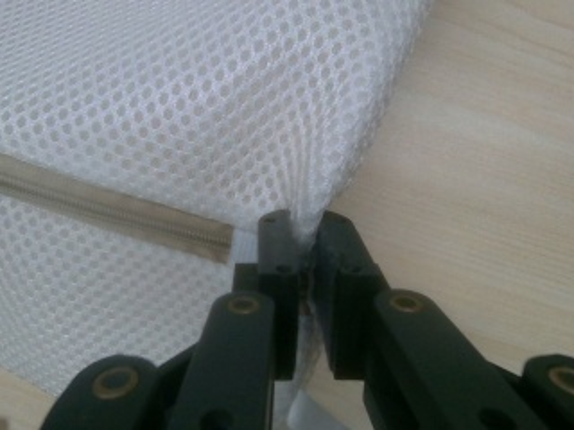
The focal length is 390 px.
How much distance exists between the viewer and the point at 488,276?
0.547 feet

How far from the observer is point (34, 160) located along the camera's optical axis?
0.121 m

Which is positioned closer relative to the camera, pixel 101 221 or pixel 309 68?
pixel 309 68

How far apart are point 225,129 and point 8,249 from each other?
0.094 meters

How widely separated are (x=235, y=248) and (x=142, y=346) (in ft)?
0.178

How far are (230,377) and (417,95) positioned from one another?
14.7 cm

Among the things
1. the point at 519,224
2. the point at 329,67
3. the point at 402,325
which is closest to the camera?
the point at 402,325

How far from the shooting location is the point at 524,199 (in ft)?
0.544

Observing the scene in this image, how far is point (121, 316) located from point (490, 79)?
17.2cm

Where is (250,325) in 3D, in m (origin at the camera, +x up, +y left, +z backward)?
(-0.019, 0.006, -0.065)

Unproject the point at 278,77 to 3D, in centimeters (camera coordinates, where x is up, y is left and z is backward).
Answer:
(3.8, 0.2, -10.8)

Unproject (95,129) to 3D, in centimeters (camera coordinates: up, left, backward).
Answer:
(2.5, 5.7, -11.2)

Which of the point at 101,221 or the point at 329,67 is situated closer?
the point at 329,67

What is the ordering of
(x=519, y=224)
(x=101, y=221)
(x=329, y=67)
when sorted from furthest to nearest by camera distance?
(x=519, y=224), (x=101, y=221), (x=329, y=67)

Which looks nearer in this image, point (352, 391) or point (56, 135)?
point (56, 135)

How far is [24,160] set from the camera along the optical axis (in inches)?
4.89

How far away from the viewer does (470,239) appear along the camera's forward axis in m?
0.166

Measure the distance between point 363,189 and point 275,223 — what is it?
78 mm

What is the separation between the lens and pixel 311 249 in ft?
0.342

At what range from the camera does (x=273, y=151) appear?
0.109 metres

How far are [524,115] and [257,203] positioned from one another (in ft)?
0.409

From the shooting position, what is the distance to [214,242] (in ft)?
0.406

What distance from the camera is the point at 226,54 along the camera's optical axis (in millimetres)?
109
